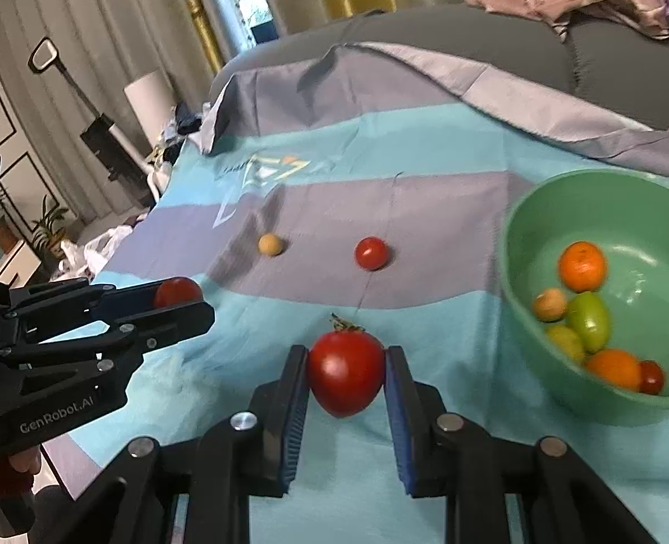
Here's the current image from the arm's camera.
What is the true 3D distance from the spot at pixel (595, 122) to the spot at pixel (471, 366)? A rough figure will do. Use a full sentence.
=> Measured point to point, the spot at pixel (595, 122) and the spot at pixel (471, 366) are 40 cm apart.
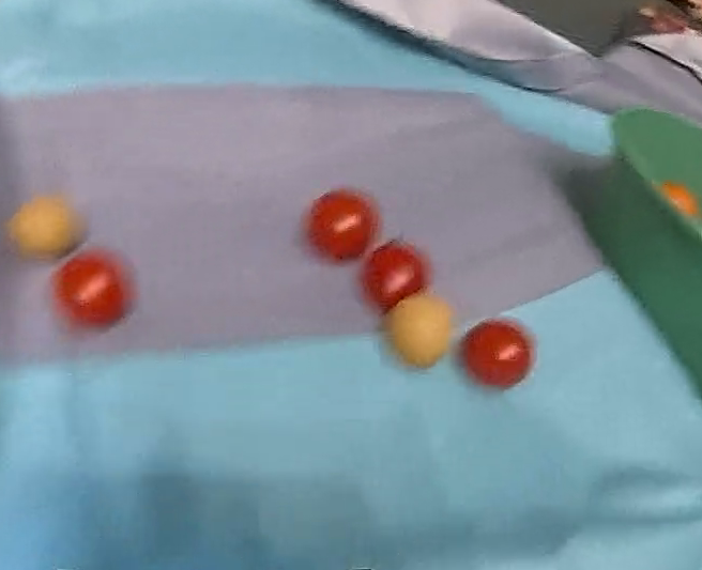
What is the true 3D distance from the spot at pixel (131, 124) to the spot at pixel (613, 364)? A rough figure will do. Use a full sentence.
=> Measured point to point, the spot at pixel (131, 124) and the spot at pixel (613, 364) are 25 cm apart.
